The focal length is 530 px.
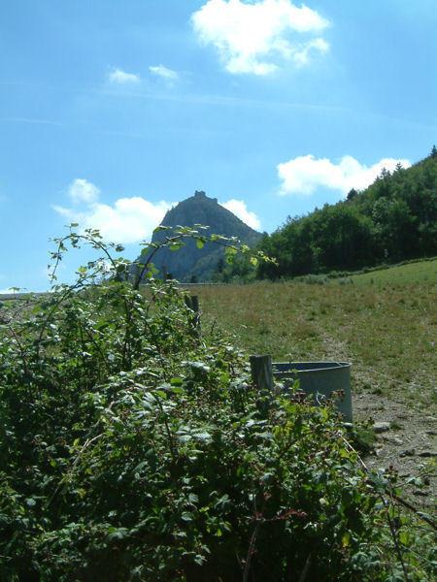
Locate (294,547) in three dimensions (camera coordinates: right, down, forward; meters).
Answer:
(0.38, 1.27, 2.62)

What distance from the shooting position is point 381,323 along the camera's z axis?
646 inches

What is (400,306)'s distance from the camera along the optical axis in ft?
64.3

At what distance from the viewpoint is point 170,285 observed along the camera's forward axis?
15.2 ft

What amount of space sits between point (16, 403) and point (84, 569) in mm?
1595

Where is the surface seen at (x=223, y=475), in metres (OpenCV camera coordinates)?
(0.03, 0.93, 2.67)

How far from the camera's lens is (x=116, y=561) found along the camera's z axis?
7.27 feet

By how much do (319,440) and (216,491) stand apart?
66 cm

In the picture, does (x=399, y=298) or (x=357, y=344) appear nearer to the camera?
(x=357, y=344)

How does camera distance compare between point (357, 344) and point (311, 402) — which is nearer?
point (311, 402)

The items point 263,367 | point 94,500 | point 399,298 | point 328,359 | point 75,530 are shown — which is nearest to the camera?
point 75,530

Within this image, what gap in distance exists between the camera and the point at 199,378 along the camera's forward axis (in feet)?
11.5

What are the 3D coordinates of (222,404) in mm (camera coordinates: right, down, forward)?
(26, 685, 3223)

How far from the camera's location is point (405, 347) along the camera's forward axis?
12930mm

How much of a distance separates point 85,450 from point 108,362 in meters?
1.26

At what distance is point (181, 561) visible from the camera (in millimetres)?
2254

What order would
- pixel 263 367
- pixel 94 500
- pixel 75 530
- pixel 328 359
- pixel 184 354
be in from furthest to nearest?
pixel 328 359 → pixel 184 354 → pixel 263 367 → pixel 94 500 → pixel 75 530

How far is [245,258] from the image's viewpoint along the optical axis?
5090 millimetres

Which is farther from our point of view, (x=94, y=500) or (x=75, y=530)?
(x=94, y=500)

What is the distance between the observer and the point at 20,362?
158 inches

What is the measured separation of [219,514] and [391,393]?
7467 millimetres

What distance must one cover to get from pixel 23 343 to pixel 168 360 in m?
1.10

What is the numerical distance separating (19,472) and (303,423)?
5.31ft
